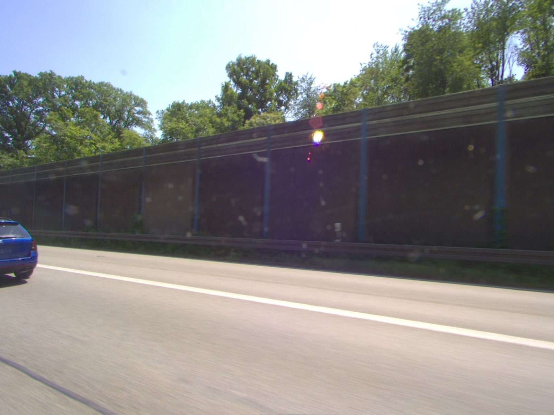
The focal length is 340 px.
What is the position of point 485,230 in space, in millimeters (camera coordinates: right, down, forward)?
(5831, 605, 9233)

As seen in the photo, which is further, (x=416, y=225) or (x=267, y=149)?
(x=267, y=149)

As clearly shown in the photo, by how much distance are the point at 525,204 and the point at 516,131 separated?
1.93m

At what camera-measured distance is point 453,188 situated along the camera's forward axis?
977 cm

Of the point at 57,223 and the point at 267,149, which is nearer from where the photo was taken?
the point at 267,149

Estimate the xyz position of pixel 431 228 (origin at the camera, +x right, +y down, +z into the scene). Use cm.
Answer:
(465, 59, 1003)

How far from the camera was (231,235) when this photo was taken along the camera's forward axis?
1441cm

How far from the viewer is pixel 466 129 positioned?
9672 millimetres

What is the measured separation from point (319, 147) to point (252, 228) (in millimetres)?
4161

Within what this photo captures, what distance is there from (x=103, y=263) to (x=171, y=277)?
4.16 m

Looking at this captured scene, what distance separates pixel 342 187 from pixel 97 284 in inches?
308

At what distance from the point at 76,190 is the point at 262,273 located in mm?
17761

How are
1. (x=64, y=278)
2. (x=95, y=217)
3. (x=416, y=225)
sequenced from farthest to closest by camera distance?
(x=95, y=217) > (x=416, y=225) > (x=64, y=278)

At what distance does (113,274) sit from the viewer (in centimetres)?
915

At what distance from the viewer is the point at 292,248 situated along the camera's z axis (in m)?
11.1

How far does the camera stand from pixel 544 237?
8.47 m

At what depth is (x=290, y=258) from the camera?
37.1ft

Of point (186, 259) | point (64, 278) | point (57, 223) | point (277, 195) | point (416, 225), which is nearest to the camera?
point (64, 278)

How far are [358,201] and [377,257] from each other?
6.95 ft

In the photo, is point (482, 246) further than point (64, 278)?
Yes

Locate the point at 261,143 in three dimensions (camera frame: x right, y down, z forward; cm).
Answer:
(-63, -253, 1395)

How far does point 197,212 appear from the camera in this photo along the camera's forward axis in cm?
1584

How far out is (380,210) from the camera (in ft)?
35.8
